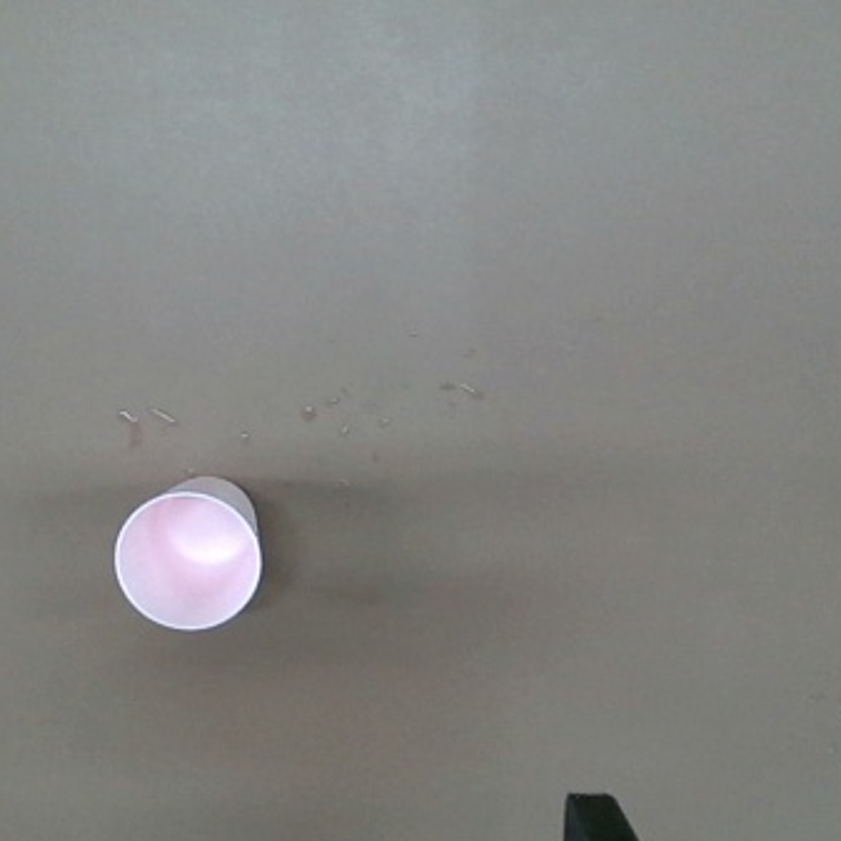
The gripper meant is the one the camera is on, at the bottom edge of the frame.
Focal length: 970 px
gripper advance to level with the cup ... 410 mm.
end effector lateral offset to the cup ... 82 mm to the left.
